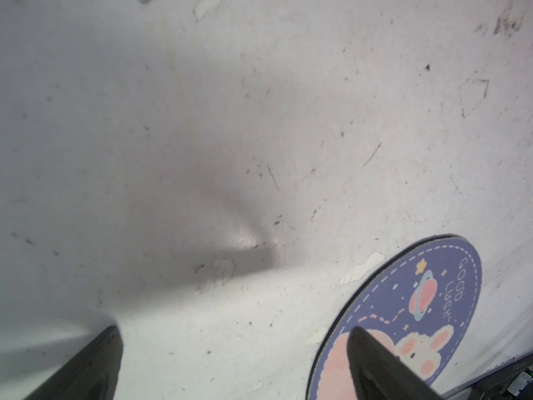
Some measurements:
### Does the TCP fall short of the purple coaster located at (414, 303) after 13 cm along its heading?
no

### Figure out whether the purple coaster lies left or right of the hand.
right

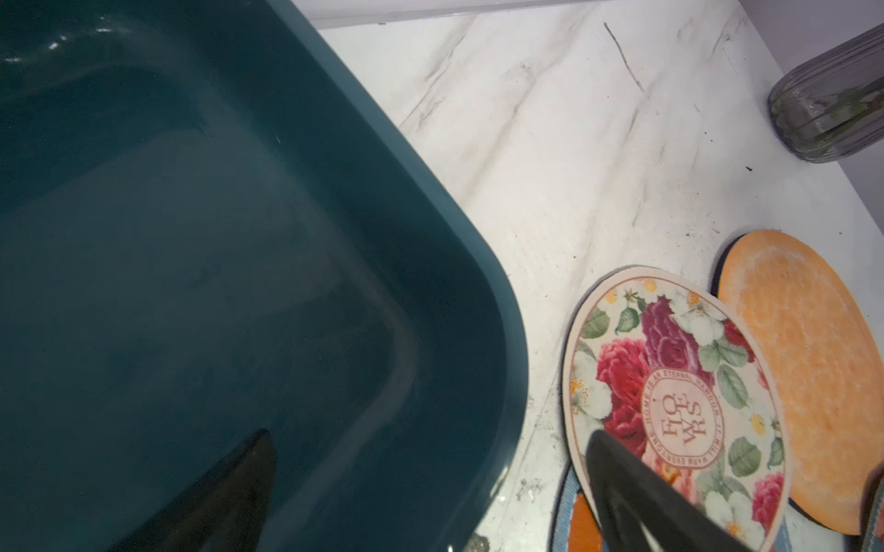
### Does the TCP fall short of the floral coaster located at (667, 382) after 4 cm along its heading?
yes

### Figure out whether the floral coaster located at (667, 382) lies left or right of the hand.
right

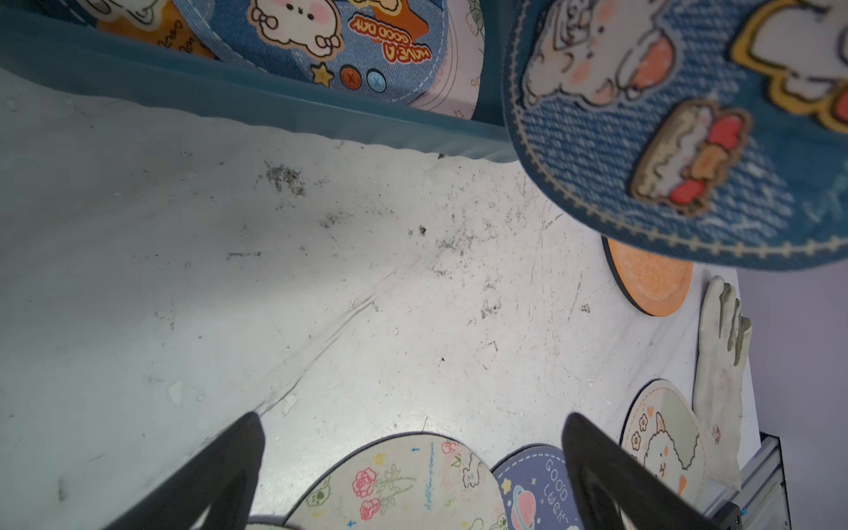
### Does the TCP fall short of the orange coaster located at (652, 278) after 40 cm along its heading?
no

### Figure out whether the orange coaster located at (652, 278) lies left or right of the hand.
right

